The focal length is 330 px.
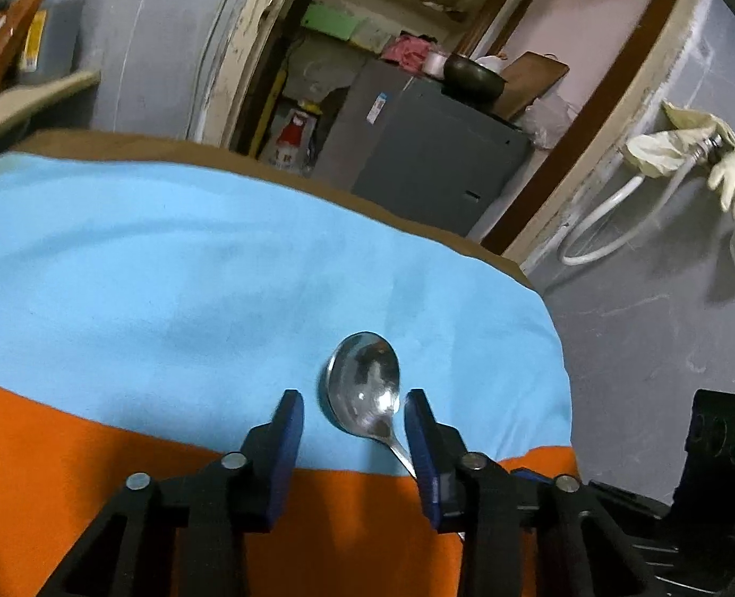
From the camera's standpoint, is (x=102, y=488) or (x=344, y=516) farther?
(x=344, y=516)

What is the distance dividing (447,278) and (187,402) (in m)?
0.170

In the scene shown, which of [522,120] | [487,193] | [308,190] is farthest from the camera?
[487,193]

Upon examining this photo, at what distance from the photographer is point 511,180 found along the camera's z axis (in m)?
0.986

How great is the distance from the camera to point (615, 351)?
557 mm

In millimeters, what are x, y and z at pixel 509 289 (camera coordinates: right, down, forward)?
(117, -9, 250)

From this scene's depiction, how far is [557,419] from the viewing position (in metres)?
0.199

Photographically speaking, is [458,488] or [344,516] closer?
[458,488]

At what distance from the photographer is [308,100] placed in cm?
143.5

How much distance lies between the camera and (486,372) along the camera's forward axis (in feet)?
0.606

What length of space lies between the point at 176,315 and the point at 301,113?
4.937ft

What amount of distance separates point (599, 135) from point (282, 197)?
0.742 meters

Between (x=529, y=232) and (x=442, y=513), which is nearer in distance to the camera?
(x=442, y=513)

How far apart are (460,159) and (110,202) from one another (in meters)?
0.972

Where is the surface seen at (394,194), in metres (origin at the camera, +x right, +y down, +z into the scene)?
(0.085, -0.321, 0.973)

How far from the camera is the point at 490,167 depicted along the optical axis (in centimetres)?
94.9

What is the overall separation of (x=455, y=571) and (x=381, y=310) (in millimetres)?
135

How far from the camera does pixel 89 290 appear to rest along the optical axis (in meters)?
0.094

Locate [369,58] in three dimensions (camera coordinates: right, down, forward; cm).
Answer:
(2.7, -123.4, 133.9)

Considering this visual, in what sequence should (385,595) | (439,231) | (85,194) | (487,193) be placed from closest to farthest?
(385,595) < (85,194) < (439,231) < (487,193)

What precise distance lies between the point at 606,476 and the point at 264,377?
73.9 cm

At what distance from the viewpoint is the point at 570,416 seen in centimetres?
21.6

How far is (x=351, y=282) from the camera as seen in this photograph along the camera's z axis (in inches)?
6.64
